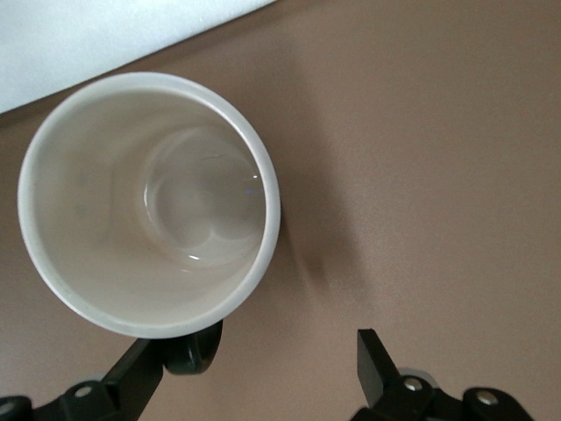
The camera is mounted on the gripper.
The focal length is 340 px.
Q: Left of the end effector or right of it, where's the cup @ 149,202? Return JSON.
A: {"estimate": "left"}
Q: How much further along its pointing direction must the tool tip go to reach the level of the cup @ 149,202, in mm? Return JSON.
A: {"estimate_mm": 49}
